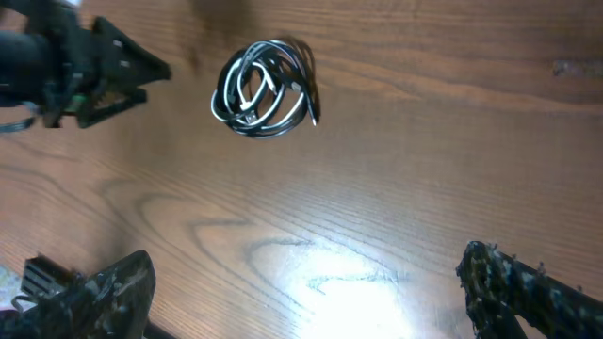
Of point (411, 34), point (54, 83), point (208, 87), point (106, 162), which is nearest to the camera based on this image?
point (54, 83)

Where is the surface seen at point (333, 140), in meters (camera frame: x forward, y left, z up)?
(0.347, -0.039, 0.031)

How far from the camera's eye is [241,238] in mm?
394

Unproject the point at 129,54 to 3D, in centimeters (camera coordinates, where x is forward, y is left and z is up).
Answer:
(29.1, 16.2, 10.9)

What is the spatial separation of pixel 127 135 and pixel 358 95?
371 mm

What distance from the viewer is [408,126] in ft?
1.033

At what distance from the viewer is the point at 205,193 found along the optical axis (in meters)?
0.419

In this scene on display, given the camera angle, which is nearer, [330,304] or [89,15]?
[330,304]

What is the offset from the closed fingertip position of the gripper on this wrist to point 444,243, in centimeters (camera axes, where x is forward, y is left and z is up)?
(20.4, -14.3, -3.9)

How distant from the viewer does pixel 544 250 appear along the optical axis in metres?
0.266

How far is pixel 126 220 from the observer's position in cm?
48.3

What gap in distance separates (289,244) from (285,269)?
0.031m

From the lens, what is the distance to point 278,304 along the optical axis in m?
0.371

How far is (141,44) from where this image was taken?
18.82 inches

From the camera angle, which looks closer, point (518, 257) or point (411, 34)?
point (518, 257)

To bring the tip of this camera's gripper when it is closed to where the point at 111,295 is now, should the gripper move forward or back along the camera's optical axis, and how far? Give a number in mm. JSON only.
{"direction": "back", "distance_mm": 18}

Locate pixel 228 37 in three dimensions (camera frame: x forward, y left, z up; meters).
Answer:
(0.411, 0.094, 0.176)

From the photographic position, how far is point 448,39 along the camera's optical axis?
302mm

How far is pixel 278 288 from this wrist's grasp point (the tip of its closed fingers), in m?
0.299

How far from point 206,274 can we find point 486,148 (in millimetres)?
368

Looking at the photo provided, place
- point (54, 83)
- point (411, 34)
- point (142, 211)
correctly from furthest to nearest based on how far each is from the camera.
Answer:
point (142, 211) > point (411, 34) > point (54, 83)

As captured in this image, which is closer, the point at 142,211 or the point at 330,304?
the point at 330,304

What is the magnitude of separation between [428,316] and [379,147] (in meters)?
0.178

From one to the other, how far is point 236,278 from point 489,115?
34.1 centimetres

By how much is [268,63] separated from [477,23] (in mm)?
222

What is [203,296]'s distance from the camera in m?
0.418

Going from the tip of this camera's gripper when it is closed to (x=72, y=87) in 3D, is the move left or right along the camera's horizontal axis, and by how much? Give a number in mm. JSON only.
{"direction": "left", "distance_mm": 186}
